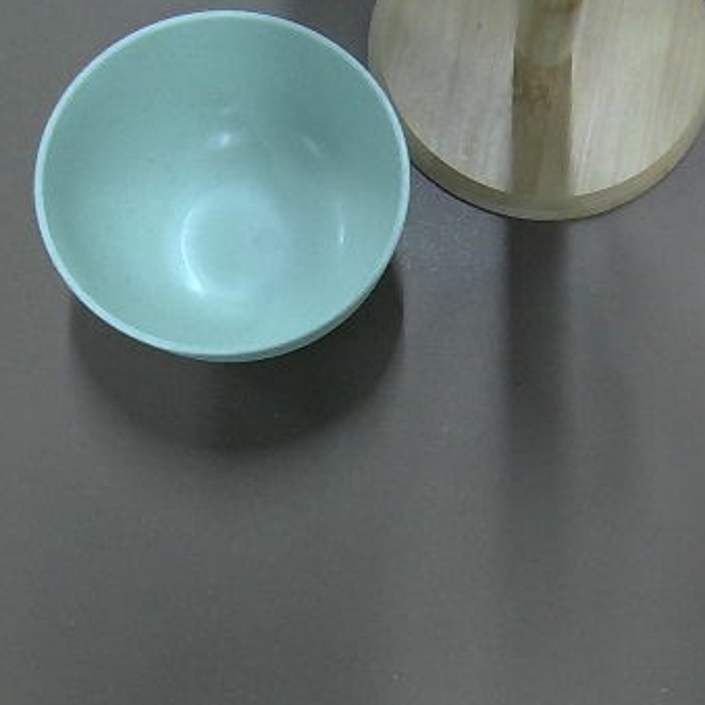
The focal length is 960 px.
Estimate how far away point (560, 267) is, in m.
0.41
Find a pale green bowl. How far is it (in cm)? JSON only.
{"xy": [223, 184], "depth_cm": 39.5}
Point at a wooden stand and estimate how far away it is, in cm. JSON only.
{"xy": [547, 102], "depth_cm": 40.7}
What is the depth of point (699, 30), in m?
0.42
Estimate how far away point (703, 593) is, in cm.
38.6
